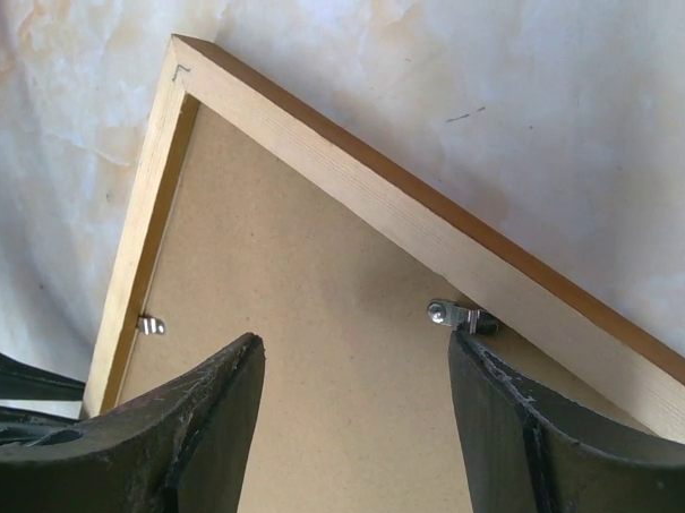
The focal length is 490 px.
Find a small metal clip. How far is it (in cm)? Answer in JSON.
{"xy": [467, 319], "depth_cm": 15.1}
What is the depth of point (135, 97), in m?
0.219
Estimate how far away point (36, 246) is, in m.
0.289
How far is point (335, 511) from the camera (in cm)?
20.4
